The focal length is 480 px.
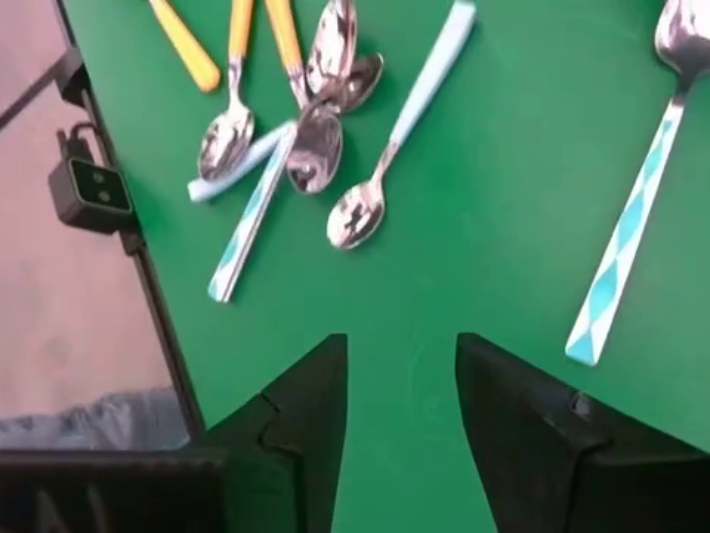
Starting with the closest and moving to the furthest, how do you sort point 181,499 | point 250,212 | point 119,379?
point 181,499 < point 250,212 < point 119,379

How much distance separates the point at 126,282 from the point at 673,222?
154.0 centimetres

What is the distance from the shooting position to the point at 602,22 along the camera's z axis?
0.247 meters

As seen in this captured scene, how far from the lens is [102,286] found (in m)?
1.536

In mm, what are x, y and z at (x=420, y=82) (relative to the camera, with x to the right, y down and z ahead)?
(38, -106, 277)

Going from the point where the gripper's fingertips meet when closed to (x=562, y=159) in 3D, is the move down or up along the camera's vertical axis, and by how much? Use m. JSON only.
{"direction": "up", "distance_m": 0.074}

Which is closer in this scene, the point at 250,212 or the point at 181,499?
the point at 181,499

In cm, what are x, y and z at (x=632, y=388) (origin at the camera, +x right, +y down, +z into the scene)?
(12.8, 5.7, 22.1)

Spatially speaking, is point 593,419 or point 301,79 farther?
point 301,79

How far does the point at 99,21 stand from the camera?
421mm

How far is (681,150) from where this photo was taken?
22.5 centimetres

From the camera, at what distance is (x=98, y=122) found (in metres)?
0.412

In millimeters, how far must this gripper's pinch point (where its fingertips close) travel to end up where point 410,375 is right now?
162

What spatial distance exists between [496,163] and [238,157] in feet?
0.530

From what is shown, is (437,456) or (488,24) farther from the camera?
(488,24)

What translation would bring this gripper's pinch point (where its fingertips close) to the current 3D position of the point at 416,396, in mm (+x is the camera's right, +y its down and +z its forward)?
(23, 51, 153)

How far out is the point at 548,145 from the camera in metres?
0.250

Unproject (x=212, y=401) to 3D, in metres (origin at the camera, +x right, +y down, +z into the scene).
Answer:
(-0.094, 0.089, 0.316)

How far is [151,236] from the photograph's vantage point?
0.354 m

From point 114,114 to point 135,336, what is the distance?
1202 mm

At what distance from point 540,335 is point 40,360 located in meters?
1.820

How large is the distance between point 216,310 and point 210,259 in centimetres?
3.5

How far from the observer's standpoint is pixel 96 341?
1514mm

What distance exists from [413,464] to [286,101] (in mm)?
240

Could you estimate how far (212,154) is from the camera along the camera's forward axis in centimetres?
31.9

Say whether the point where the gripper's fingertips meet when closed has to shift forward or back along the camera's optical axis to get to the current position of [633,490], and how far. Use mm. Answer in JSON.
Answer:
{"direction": "back", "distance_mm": 60}

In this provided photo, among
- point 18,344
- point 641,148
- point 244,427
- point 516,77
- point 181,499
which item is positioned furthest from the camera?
point 18,344
